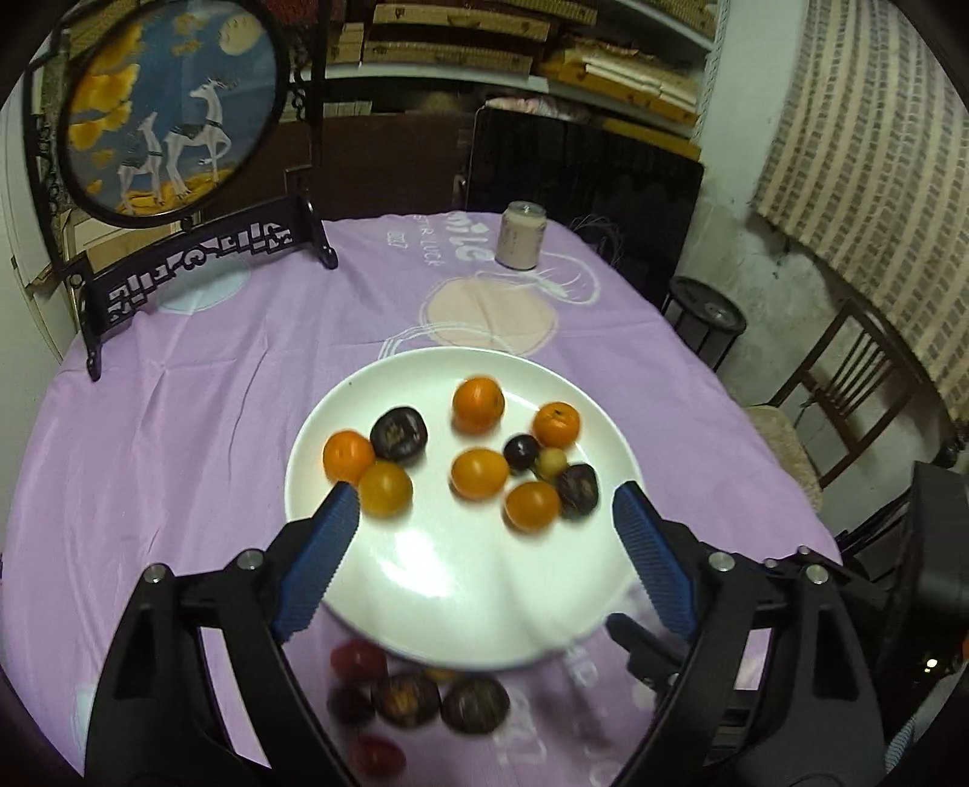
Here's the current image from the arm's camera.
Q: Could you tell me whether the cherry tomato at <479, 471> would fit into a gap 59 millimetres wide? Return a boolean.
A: true
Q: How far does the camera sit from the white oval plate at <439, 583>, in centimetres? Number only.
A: 21.5
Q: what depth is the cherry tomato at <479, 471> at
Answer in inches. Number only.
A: 9.7
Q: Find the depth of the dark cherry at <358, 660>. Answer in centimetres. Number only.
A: 15.7
